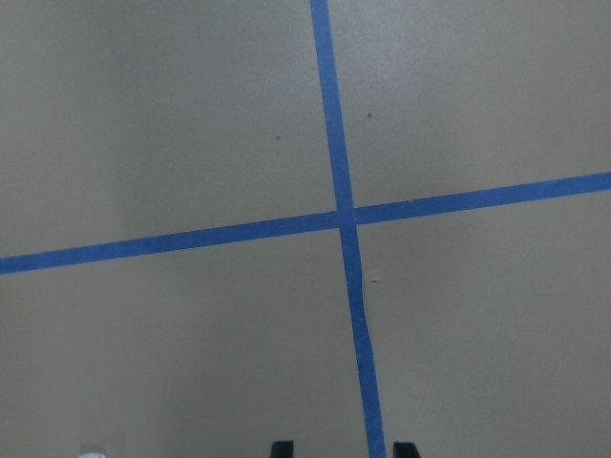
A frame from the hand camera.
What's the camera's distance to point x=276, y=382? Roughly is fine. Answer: about 26 cm
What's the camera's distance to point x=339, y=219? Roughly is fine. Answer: about 26 cm
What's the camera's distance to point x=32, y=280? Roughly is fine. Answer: about 27 cm
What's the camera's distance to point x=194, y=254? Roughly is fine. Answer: about 26 cm
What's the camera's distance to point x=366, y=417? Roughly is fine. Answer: about 26 cm
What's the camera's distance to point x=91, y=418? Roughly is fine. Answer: about 27 cm
